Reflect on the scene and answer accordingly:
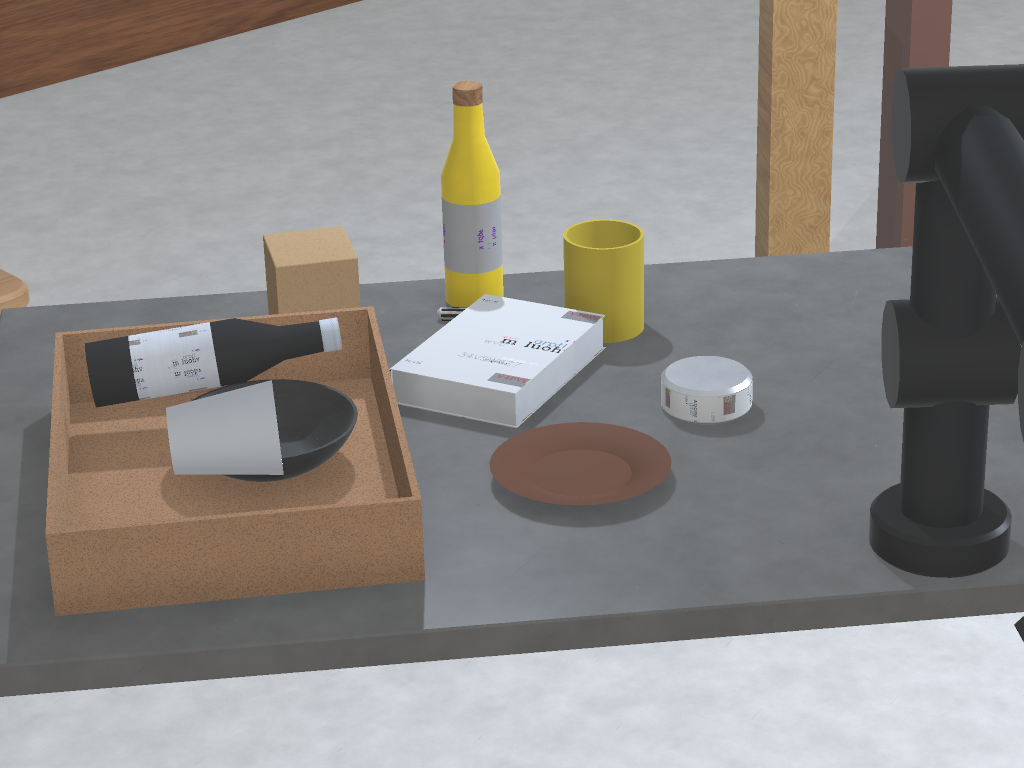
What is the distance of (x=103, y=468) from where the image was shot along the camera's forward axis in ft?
7.150

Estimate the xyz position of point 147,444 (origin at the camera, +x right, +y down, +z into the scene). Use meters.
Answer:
(-0.334, 0.055, 2.221)

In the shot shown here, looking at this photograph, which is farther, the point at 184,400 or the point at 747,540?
the point at 184,400

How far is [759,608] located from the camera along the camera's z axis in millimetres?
1943

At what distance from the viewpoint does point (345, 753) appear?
2984 millimetres

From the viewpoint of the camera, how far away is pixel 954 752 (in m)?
2.952

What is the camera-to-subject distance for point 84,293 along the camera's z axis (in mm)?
4324

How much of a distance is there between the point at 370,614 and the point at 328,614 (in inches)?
1.33

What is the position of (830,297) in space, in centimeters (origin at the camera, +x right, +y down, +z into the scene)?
(32.8, -8.9, 249.4)

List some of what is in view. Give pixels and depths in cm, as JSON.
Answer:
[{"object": "plate", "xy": [580, 463], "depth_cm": 216.2}, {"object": "book", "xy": [498, 360], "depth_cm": 228.9}]

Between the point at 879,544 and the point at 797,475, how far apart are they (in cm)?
16.3

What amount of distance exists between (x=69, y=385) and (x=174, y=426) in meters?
0.303

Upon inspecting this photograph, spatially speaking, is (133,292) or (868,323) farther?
(133,292)

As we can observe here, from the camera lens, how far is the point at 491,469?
2133 mm

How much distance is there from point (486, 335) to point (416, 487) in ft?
1.289

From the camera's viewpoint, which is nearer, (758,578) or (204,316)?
(758,578)

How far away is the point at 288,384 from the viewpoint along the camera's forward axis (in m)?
2.234

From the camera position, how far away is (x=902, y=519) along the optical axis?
1988 mm
